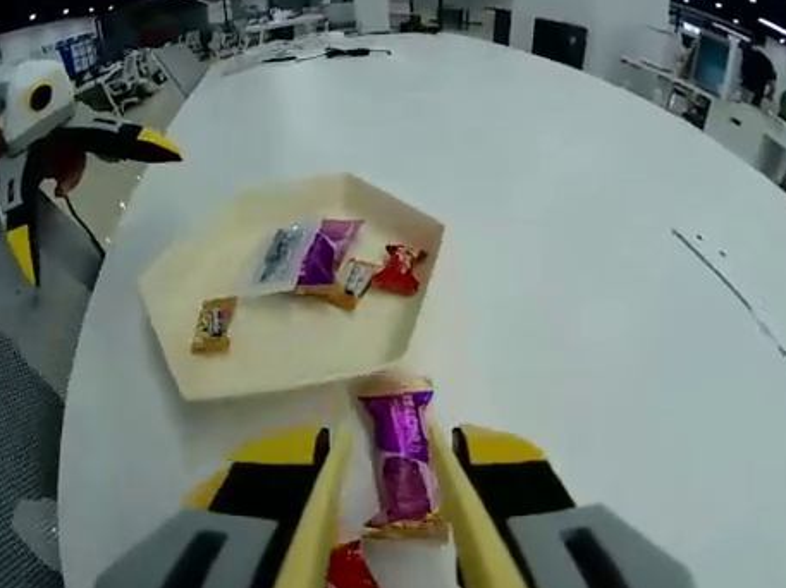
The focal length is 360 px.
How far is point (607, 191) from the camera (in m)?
0.356
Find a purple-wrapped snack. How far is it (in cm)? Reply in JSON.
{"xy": [393, 404], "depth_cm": 16.9}
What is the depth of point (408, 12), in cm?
500.7
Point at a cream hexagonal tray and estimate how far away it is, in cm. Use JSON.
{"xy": [293, 341], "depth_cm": 21.5}
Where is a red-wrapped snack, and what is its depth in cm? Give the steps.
Position in the image: (396, 277)
Edge pixels: (393, 293), (406, 246)
Size in pixels = √((406 - 393)² + (293 - 246)²) = 49 px
True size ≈ 3.4 cm
Distance from the camera = focal length · true size / size in pixels = 360 · 3.4 / 49 = 25.0 cm
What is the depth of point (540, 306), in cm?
23.8
